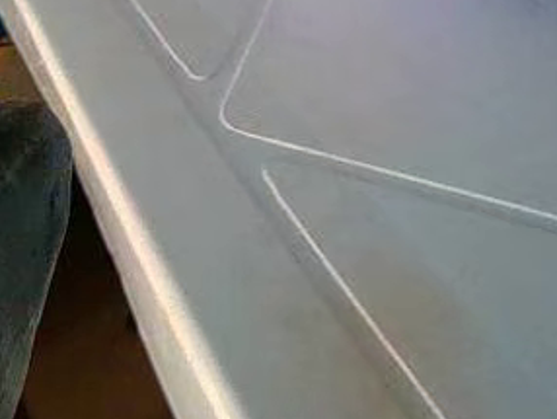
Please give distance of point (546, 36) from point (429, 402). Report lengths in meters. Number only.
0.133
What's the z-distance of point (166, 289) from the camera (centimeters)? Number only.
16.9
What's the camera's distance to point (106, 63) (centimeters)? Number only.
22.5
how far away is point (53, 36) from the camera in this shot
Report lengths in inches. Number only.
9.3
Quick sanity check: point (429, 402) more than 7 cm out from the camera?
yes
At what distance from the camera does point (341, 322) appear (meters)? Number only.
0.158
